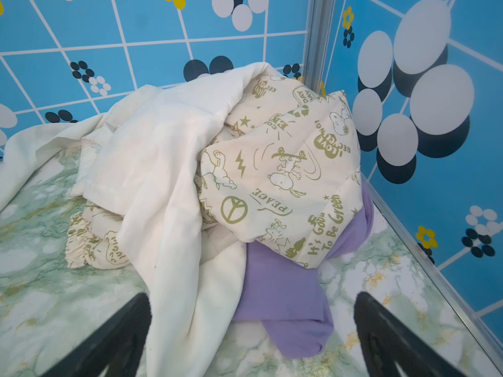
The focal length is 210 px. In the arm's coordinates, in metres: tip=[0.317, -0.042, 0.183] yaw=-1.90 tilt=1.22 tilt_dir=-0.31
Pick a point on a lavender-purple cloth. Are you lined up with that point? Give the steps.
Lavender-purple cloth: at (283, 297)
Where the gripper would land if lowered vertically: (254, 354)
Offset right in the picture ~ 0.031 m
Offset up in the picture ~ 0.039 m
Picture right, in the arm's axes = (cos(yaw), sin(yaw)) = (cos(-1.90), sin(-1.90)) = (-0.323, -0.946)
Picture up, in the arm's axes = (-sin(yaw), cos(yaw)) = (0.946, -0.323)
Move = offset right * picture right + offset up * picture up = 0.031 * (-0.323, -0.946) + 0.039 * (0.946, -0.323) = (0.027, -0.042) m
New position = tip + move = (0.317, -0.042) + (0.027, -0.042) = (0.344, -0.084) m
Distance to move = sqrt(0.027**2 + (-0.042)**2) = 0.050 m
Lined up (within 0.02 m)? 0.050 >= 0.02, so no
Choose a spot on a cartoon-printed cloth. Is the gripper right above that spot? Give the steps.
Cartoon-printed cloth: at (277, 182)
Where the gripper would land if lowered vertically: (254, 354)
Offset right in the picture ~ 0.032 m
Offset up in the picture ~ 0.150 m
Picture right, in the arm's axes = (cos(yaw), sin(yaw)) = (cos(-1.90), sin(-1.90)) = (-0.323, -0.946)
Picture up, in the arm's axes = (-sin(yaw), cos(yaw)) = (0.946, -0.323)
Move = offset right * picture right + offset up * picture up = 0.032 * (-0.323, -0.946) + 0.150 * (0.946, -0.323) = (0.132, -0.079) m
New position = tip + move = (0.317, -0.042) + (0.132, -0.079) = (0.449, -0.121) m
Distance to move = sqrt(0.132**2 + (-0.079)**2) = 0.154 m
Lined up (within 0.02 m)? 0.154 >= 0.02, so no
